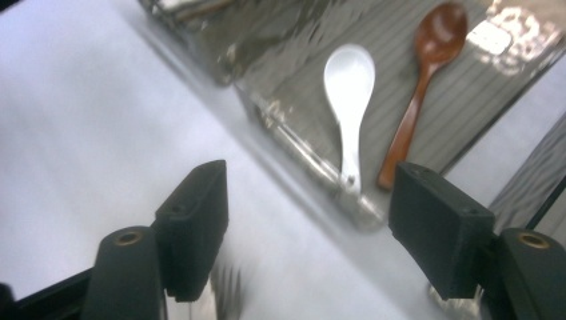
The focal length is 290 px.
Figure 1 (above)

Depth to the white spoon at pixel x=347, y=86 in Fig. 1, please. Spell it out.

Ten inches.

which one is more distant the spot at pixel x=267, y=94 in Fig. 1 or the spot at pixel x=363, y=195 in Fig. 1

The spot at pixel x=267, y=94 in Fig. 1.

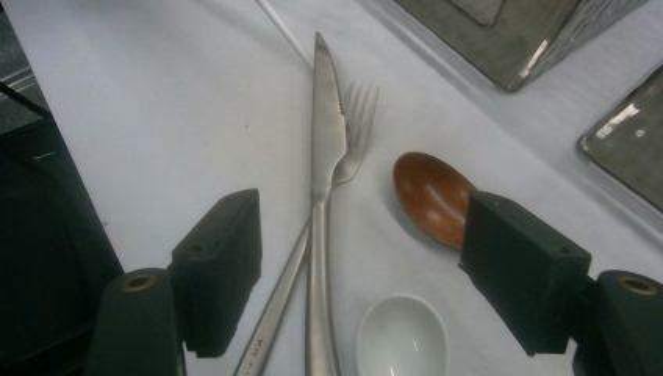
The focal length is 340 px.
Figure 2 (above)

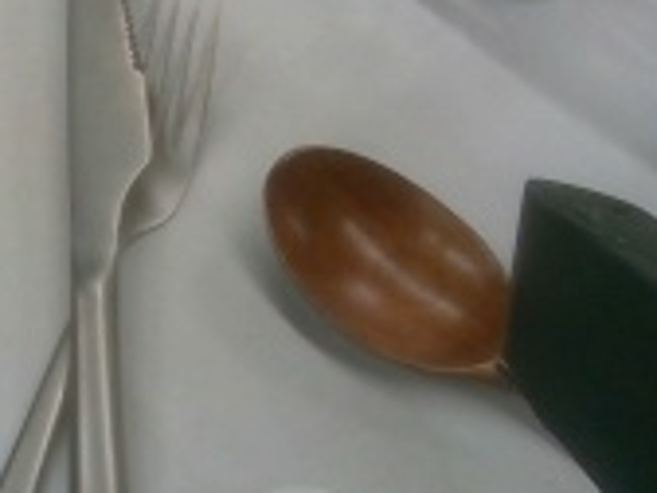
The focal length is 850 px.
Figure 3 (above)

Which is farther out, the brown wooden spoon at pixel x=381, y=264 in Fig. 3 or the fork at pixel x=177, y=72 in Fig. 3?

The fork.

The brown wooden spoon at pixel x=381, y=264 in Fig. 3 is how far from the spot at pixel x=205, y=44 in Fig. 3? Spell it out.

Three inches.

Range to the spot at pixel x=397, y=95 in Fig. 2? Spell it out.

Nine inches.

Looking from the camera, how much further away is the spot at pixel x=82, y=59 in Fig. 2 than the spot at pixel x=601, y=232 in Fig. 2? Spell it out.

Two inches.

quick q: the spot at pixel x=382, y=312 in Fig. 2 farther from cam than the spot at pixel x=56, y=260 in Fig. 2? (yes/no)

No.

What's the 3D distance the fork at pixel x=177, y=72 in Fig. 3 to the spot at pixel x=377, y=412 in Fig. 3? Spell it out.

Four inches.

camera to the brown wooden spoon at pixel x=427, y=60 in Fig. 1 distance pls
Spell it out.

Ten inches.

